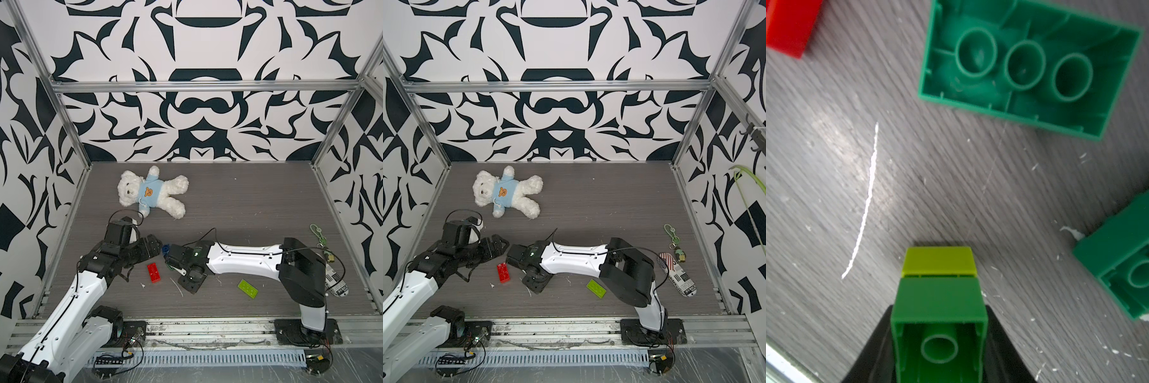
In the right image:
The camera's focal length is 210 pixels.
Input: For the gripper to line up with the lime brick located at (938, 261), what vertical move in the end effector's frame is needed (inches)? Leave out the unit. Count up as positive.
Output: 0.8
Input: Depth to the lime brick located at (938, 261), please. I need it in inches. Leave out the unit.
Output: 3.7
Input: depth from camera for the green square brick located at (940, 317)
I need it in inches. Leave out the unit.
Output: 2.8
